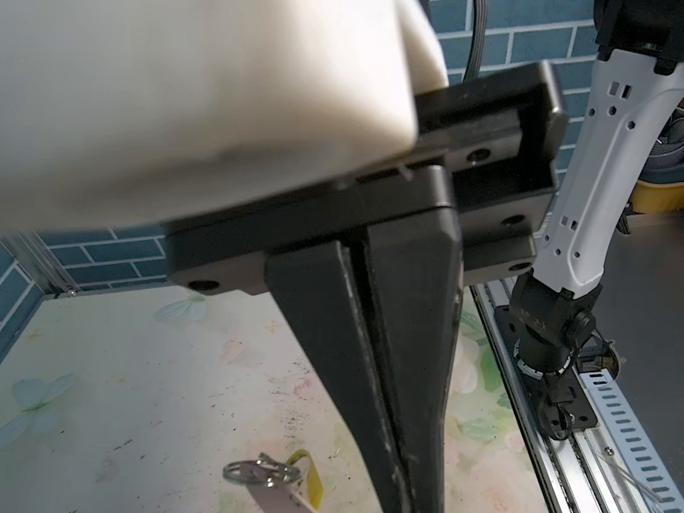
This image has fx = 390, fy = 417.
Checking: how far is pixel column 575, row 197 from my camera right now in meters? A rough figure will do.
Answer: 0.34 meters.
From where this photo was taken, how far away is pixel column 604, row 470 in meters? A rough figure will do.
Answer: 0.38 meters.
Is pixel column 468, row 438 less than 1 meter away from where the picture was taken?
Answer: Yes.
